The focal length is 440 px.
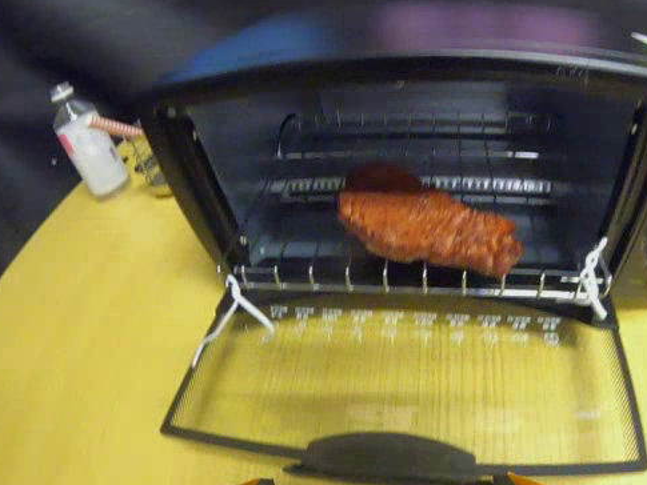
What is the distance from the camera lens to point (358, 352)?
0.912ft

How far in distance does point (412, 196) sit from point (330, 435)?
17.2 cm

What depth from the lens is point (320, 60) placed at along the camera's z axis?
18.3 cm

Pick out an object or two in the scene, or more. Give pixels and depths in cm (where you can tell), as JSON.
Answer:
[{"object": "wire rack", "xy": [419, 281]}, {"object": "yellow wooden table", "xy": [46, 400], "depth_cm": 30.5}, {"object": "dark handle", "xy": [386, 459], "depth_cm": 19.0}, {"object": "small white bottle", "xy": [88, 141], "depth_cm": 47.9}]

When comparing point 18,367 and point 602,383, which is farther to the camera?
point 18,367

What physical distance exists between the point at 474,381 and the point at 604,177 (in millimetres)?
164

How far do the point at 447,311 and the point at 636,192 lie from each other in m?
0.156

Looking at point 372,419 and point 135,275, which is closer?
point 372,419

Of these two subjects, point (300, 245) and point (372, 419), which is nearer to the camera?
point (372, 419)

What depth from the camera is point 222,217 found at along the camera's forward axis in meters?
0.284

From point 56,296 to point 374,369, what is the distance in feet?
1.200

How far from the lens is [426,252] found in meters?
0.231

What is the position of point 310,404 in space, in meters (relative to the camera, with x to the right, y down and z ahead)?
(-0.010, 0.114, 0.254)

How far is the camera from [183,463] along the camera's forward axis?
23.6cm

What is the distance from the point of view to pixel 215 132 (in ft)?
0.872

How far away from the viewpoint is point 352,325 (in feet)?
0.972

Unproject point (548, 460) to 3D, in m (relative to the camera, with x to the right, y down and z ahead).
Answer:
(0.123, 0.134, 0.188)

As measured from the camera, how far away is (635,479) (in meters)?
0.161
